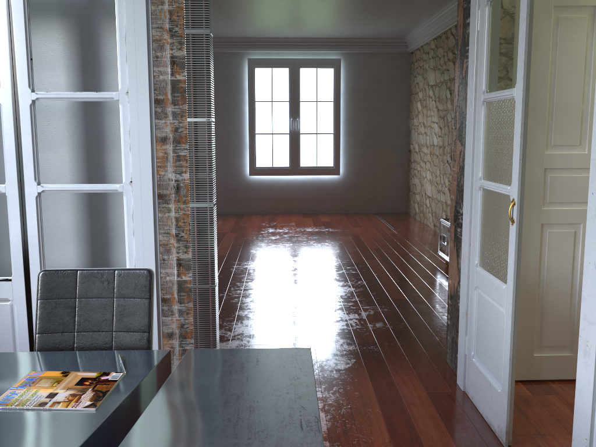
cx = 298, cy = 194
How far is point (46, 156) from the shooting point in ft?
9.08

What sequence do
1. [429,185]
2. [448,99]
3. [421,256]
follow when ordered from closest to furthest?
1. [421,256]
2. [448,99]
3. [429,185]

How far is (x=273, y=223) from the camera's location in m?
8.17

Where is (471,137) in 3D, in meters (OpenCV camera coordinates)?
(0.91, -0.30, 2.70)

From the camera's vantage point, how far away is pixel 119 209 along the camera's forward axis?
2.82m

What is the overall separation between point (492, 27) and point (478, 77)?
25 centimetres

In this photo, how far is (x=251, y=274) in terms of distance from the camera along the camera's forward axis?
5222mm

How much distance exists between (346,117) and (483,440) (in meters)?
7.01

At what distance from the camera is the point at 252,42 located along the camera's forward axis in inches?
341

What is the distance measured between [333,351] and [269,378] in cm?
184

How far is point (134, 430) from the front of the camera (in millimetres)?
1337

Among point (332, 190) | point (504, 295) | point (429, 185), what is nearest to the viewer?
point (504, 295)

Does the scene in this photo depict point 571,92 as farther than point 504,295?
Yes

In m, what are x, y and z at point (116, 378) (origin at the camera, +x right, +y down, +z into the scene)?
(-0.57, 0.57, 1.61)

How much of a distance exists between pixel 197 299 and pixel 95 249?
0.75 meters

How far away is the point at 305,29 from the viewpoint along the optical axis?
7922 mm

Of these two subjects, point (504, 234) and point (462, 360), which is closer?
point (504, 234)

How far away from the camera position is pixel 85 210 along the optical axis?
9.22 ft

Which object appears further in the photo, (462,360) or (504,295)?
(462,360)

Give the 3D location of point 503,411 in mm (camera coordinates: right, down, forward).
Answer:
(938, 987, 2349)

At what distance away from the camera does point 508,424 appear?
7.69 ft

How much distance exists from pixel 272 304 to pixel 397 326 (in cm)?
107

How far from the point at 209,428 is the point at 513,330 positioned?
4.94 ft
